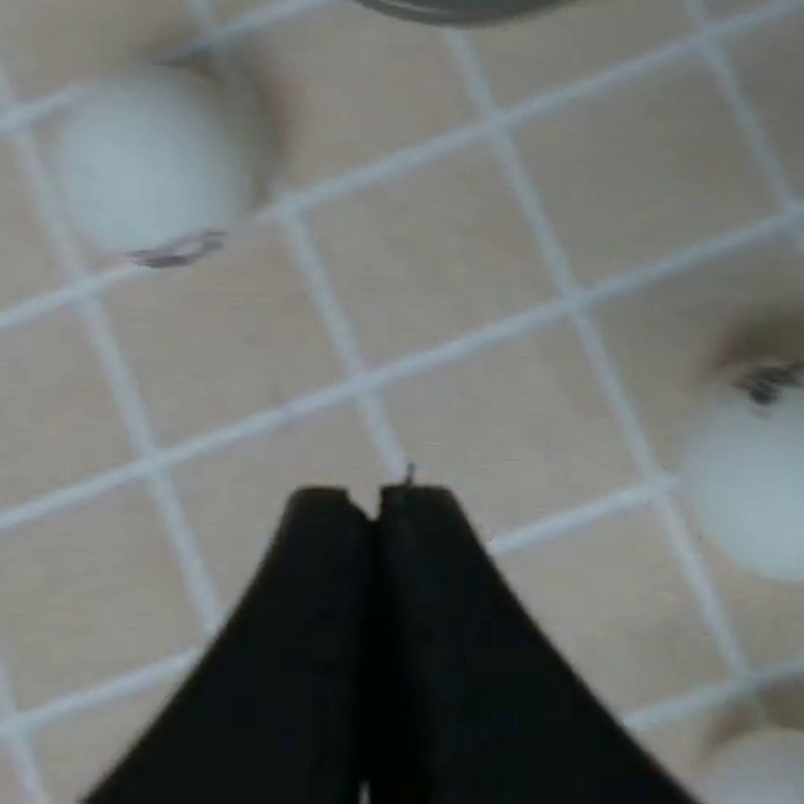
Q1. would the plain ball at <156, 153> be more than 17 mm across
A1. Yes.

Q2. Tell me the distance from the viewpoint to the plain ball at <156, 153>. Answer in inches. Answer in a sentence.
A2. The distance between the lens and the plain ball at <156, 153> is 10.8 in.

